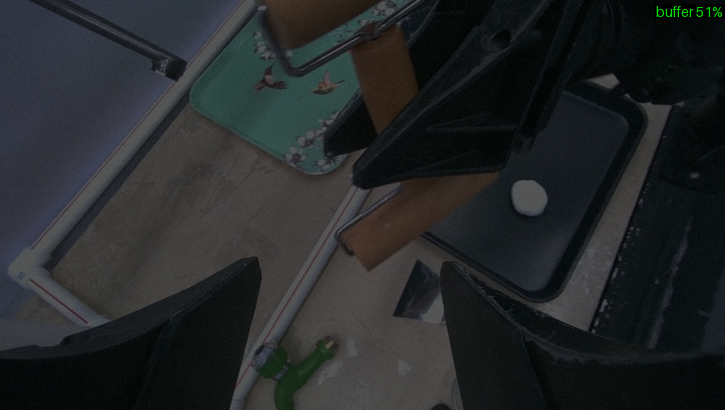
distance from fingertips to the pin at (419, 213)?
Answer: Roughly 8.1 centimetres
